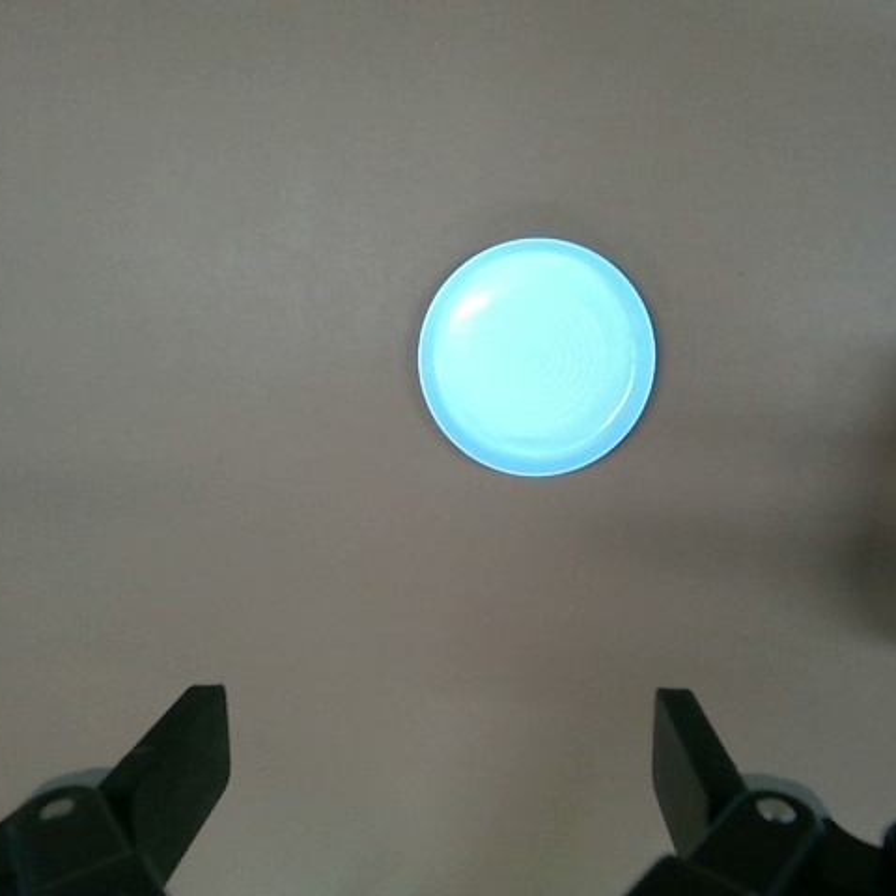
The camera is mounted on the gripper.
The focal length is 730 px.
Find the depth of the light blue plate at pixel (x=538, y=357). [centimeters] No need to be exact. Answer in JSON.
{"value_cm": 58}
I'm about to grab the light blue plate at pixel (x=538, y=357). How wide is it (centimeters)? No need to be exact. Answer in JSON.
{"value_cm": 19}
